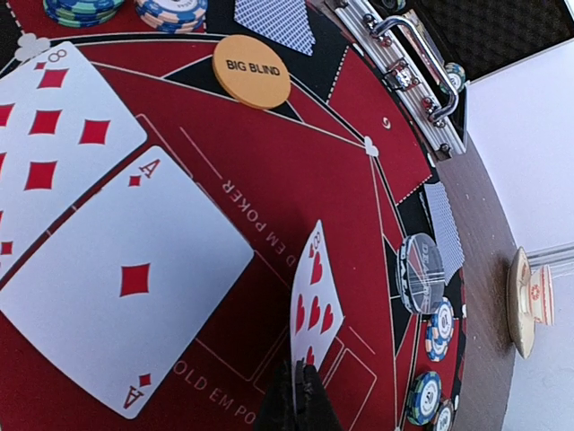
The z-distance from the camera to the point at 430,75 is 24.7cm.
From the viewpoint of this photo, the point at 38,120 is 8.0cm away.
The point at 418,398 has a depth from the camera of 16.5cm.
